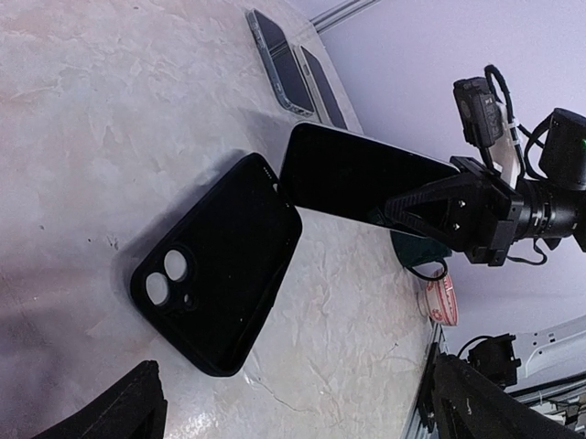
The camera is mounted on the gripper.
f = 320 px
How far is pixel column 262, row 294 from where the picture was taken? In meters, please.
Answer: 0.206
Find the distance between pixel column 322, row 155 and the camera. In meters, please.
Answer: 0.244
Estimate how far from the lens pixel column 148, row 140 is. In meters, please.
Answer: 0.170
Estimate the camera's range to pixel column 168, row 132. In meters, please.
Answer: 0.185
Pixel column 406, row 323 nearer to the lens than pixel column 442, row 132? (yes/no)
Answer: yes
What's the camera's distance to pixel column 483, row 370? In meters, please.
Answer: 0.403
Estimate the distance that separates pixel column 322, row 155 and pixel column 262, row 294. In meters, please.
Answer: 0.113
